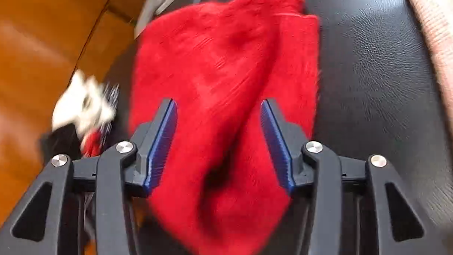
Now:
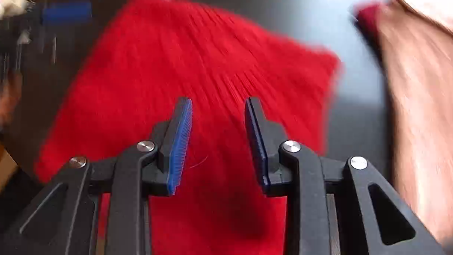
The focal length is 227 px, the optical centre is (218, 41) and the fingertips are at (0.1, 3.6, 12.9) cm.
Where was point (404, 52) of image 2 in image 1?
out of view
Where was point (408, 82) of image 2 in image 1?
out of view
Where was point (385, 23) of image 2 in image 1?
out of view
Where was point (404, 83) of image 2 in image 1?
out of view
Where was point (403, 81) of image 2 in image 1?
out of view
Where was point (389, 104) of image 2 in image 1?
[407, 0]
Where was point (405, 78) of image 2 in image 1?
out of view
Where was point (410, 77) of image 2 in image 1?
out of view
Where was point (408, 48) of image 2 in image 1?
out of view
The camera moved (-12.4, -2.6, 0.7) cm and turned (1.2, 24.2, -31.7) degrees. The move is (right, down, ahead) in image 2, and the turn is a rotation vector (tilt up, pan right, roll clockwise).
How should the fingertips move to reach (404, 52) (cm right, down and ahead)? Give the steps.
In image 1: out of view, so can't triangulate
Estimated depth ≈ 21.7 cm
Right of the camera ≈ 23.8 cm
Down from the camera ≈ 1.4 cm
From the fingertips = (right, down, depth) - fingertips = (23.8, 1.4, 21.7) - (0.1, 3.6, 12.9) = (23.7, -2.2, 8.8) cm
Between the fingers? no
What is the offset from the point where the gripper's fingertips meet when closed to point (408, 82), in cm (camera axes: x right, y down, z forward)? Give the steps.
In image 1: out of view, so can't triangulate
Estimated depth ≈ 18.7 cm
Right of the camera ≈ 21.6 cm
Down from the camera ≈ 4.6 cm
From the fingertips = (right, down, depth) - fingertips = (21.6, 4.6, 18.7) - (0.1, 3.6, 12.9) = (21.5, 1.0, 5.8) cm
Between the fingers? no
